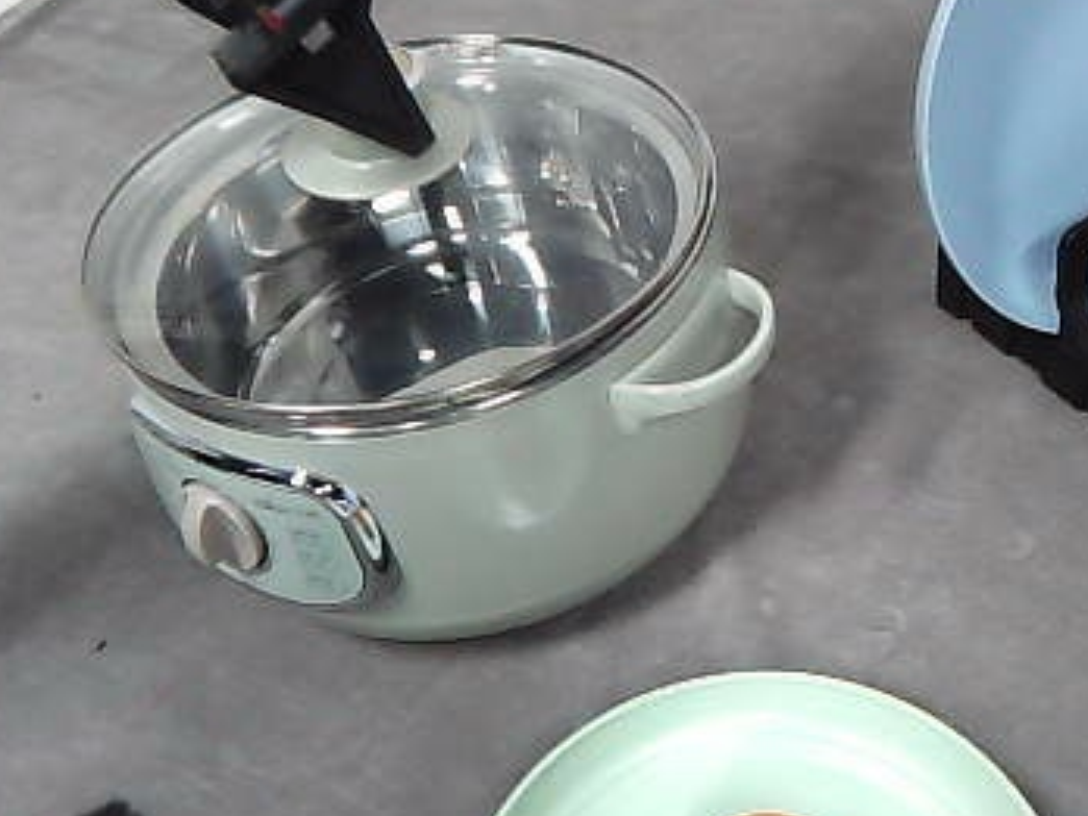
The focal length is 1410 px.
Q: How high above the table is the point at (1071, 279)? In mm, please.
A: 53 millimetres
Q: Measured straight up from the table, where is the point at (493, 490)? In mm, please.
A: 101 millimetres
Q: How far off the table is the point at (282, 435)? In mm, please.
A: 132 millimetres
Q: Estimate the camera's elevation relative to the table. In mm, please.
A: 454 millimetres
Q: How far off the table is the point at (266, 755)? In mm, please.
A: 0 millimetres
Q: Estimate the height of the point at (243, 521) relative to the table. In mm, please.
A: 96 millimetres
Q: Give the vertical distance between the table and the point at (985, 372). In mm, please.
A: 0 millimetres
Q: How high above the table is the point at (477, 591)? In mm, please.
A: 53 millimetres
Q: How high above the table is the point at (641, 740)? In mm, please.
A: 16 millimetres
